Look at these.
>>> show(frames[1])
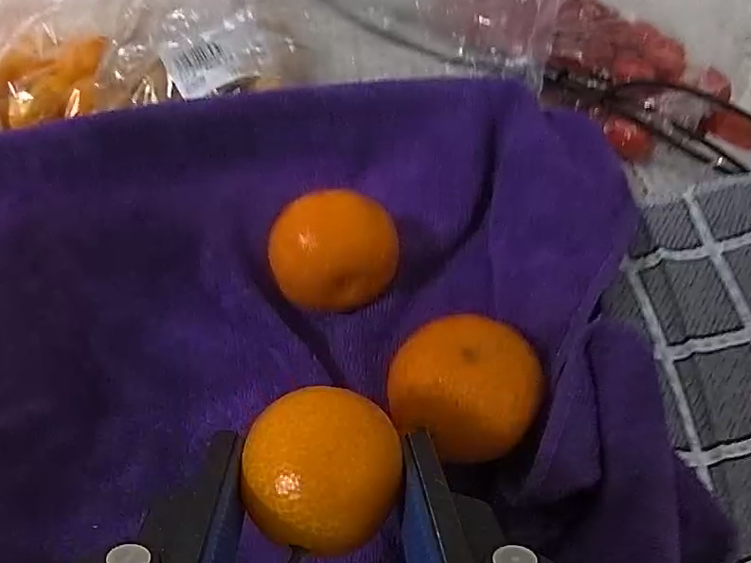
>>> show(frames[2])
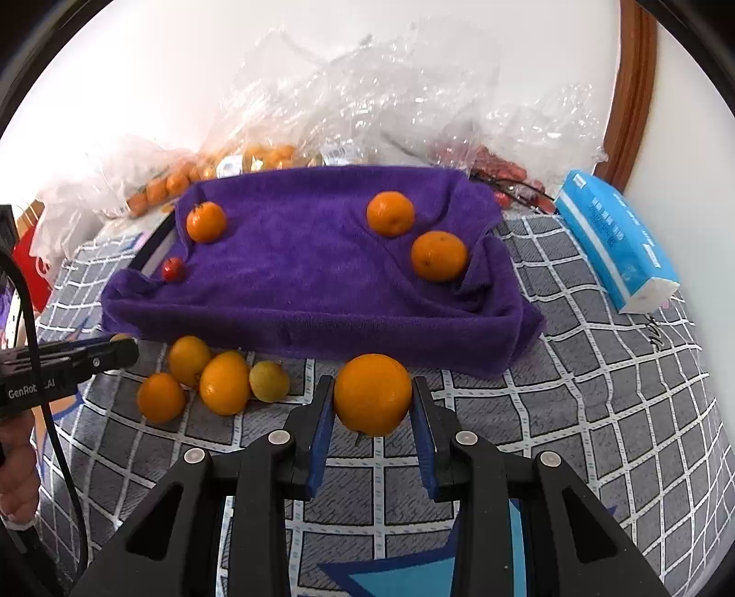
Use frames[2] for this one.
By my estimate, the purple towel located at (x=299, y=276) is 21.5 cm from the camera.
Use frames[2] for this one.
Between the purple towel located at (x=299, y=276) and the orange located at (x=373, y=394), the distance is 14.2 cm.
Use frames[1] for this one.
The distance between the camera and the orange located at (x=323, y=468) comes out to 9.8 cm.
